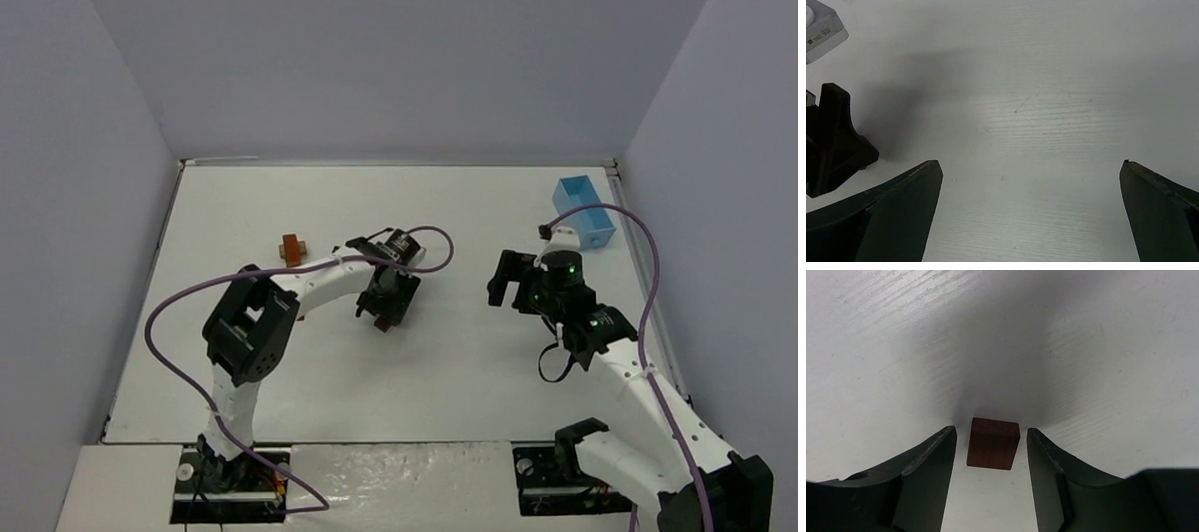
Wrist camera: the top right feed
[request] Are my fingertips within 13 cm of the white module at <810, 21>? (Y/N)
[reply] N
